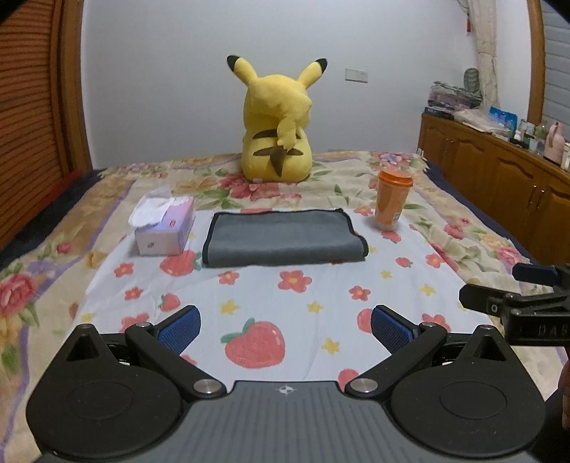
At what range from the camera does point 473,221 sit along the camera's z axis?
680mm

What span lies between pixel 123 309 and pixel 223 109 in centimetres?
155.2

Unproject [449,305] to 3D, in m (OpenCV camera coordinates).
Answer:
(0.270, 0.098, 0.378)

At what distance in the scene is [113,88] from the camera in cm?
126.0

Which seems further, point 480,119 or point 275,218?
point 480,119

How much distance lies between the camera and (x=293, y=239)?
0.494 m

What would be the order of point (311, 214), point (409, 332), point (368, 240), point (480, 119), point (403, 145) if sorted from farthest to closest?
point (403, 145), point (480, 119), point (311, 214), point (368, 240), point (409, 332)

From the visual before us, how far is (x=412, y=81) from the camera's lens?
152.9cm

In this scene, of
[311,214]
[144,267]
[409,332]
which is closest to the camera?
[409,332]

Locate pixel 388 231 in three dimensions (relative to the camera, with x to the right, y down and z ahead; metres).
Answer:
(0.228, -0.035, 0.575)

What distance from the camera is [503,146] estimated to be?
3.250 feet

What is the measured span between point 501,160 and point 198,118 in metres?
1.850

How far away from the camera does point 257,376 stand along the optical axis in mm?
277

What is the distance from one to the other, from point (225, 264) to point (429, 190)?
79.8cm

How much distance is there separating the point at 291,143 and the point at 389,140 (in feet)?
4.615

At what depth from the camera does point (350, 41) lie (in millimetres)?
1349

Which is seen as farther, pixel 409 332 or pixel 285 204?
pixel 285 204

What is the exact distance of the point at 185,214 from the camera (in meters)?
0.488

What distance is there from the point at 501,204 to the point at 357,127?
1.115 meters

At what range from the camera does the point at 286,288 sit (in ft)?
1.332

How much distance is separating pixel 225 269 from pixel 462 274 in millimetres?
459

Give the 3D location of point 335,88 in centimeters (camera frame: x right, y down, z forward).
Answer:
(31.7, -107.2, 154.4)

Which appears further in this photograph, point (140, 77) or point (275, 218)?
point (140, 77)
